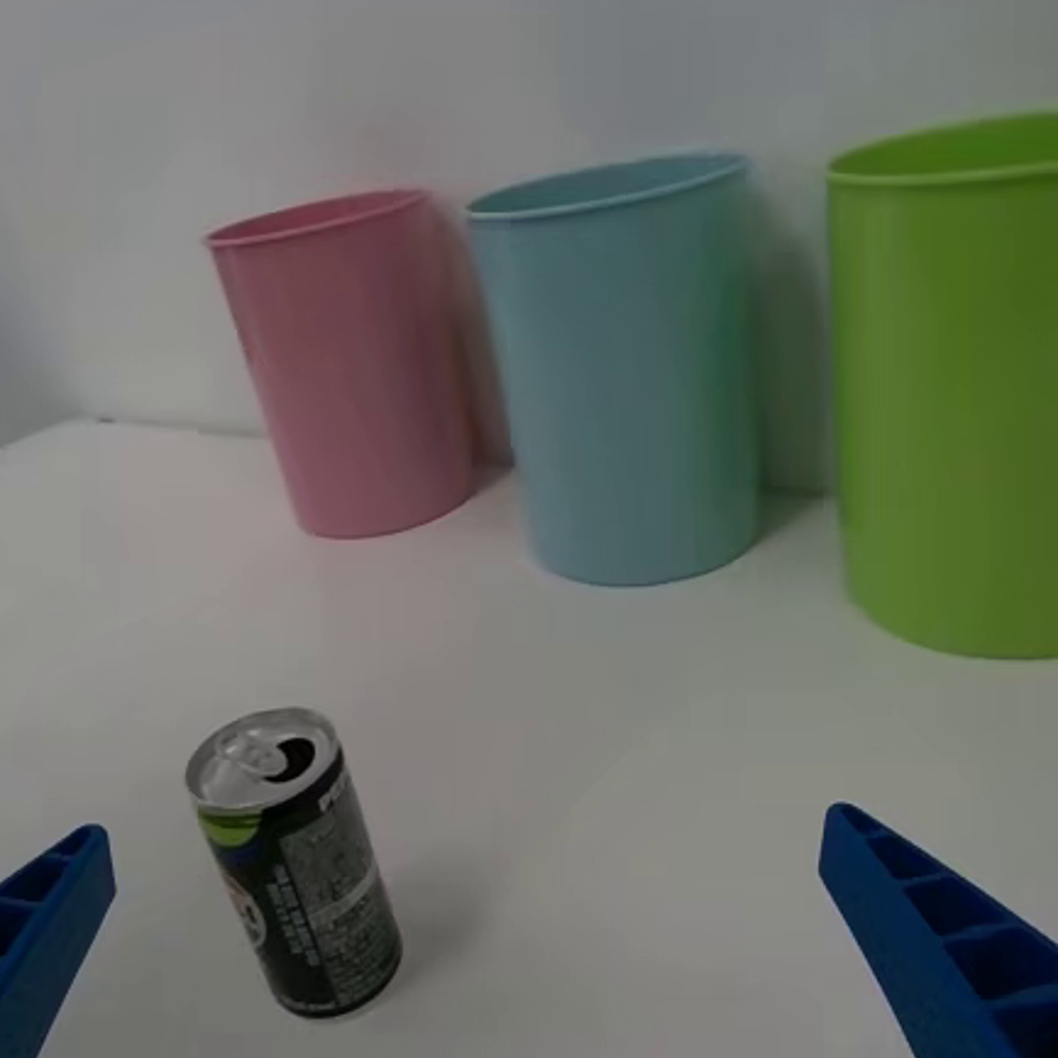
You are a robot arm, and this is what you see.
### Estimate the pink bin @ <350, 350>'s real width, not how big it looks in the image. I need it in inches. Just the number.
5.8

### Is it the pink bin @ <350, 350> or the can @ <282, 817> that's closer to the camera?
can

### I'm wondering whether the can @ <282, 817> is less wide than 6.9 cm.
yes

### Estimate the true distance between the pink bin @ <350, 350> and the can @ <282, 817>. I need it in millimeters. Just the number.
412

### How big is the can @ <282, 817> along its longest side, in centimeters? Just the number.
11.3

